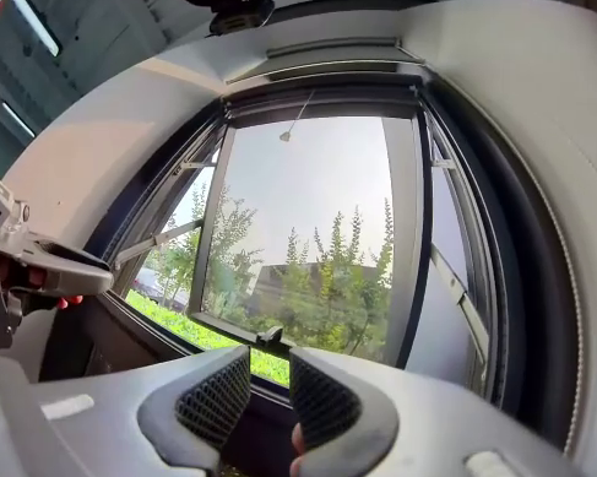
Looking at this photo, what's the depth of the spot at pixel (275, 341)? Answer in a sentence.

I'd say 477 mm.

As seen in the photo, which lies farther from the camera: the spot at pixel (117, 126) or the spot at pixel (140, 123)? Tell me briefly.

Probably the spot at pixel (140, 123).

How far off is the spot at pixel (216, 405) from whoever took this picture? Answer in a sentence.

The spot at pixel (216, 405) sits about 64 mm away.

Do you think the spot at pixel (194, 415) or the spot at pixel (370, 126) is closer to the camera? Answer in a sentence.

The spot at pixel (194, 415) is closer to the camera.

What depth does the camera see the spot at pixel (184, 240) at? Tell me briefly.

Roughly 543 mm from the viewpoint.

